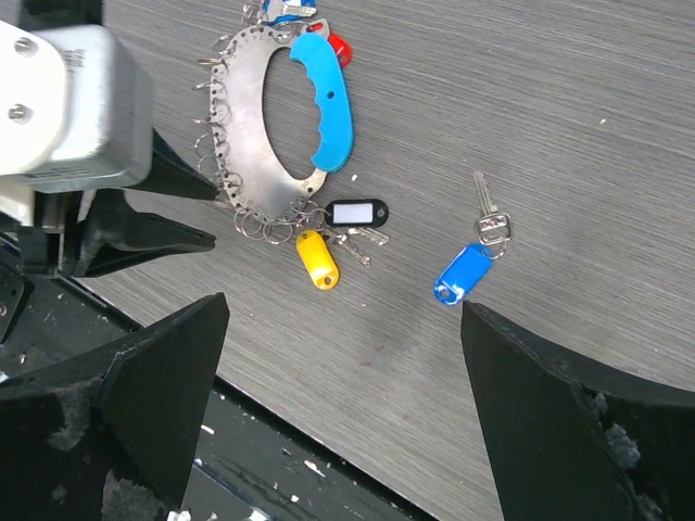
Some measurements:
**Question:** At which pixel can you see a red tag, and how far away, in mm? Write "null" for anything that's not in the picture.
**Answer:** 340,49, 334 millimetres

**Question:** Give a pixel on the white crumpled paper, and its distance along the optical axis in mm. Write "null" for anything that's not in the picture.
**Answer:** null

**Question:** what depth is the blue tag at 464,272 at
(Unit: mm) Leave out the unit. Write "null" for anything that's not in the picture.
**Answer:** 291

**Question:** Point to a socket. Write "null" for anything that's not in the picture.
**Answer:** null

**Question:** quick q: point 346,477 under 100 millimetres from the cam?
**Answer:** no

